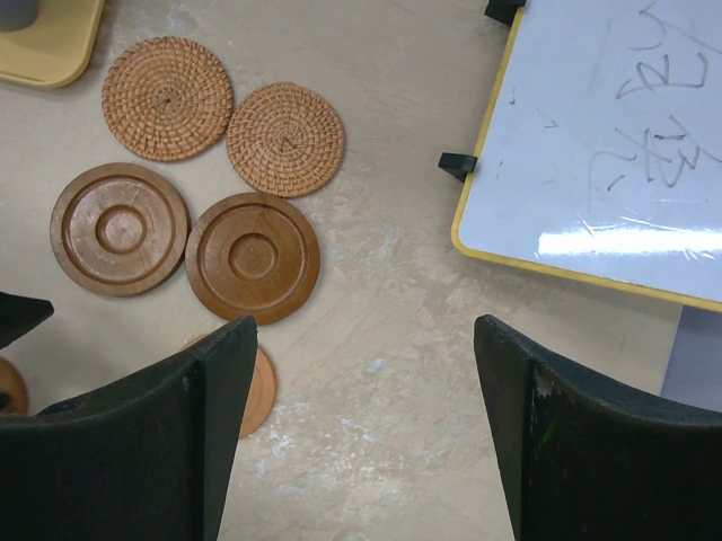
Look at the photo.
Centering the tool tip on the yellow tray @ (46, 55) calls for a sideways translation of 26.9 cm left.
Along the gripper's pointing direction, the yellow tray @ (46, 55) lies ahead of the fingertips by 29.4 cm.
